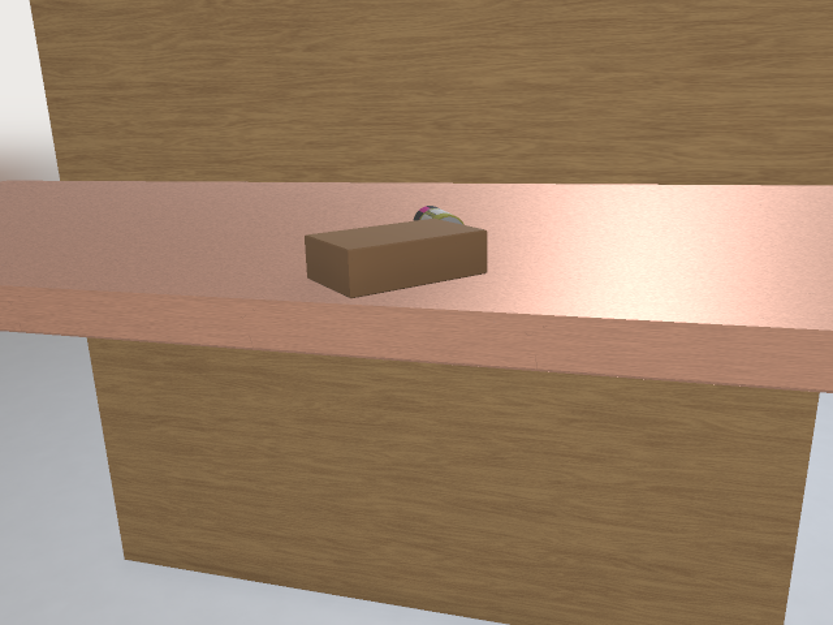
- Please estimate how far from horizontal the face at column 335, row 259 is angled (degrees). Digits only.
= 90
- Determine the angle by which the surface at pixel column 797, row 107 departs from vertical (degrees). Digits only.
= 0
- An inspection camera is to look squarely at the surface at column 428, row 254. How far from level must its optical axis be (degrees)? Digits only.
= 0
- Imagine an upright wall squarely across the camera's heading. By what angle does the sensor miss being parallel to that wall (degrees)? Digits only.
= 17
